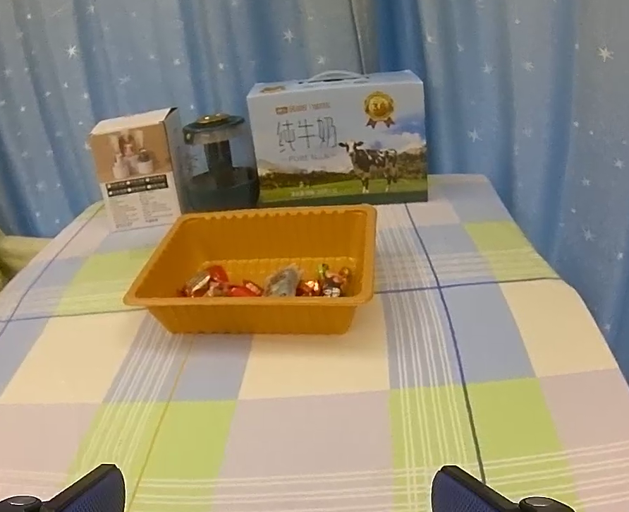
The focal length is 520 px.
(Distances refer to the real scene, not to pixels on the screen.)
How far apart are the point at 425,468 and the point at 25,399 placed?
1.425 ft

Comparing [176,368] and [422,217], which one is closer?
[176,368]

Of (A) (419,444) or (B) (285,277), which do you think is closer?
(A) (419,444)

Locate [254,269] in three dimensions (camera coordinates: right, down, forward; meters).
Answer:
(-0.080, 0.018, 0.707)

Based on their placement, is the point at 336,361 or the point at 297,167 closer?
the point at 336,361

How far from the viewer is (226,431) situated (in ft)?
1.495

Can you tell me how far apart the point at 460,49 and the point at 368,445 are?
2.515ft

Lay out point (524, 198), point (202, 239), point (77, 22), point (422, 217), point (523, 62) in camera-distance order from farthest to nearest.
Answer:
point (77, 22) > point (524, 198) > point (523, 62) > point (422, 217) > point (202, 239)

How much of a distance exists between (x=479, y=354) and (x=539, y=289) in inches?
6.10

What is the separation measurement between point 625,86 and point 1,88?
60.55 inches

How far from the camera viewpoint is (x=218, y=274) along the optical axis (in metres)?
0.642

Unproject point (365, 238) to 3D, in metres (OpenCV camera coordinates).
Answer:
(0.062, -0.022, 0.641)

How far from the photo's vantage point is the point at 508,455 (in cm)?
39.9

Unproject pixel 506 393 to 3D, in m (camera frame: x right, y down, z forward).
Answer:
(0.183, 0.124, 0.464)

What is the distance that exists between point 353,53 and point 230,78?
301 mm

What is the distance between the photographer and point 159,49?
3.630 ft

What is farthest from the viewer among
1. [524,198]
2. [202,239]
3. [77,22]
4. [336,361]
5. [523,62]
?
[77,22]

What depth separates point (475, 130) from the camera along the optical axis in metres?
0.985

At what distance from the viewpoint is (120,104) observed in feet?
3.974

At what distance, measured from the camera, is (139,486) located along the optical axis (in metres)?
0.402

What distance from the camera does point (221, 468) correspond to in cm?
41.7

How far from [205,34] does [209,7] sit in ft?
0.216

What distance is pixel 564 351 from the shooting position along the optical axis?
0.507 m
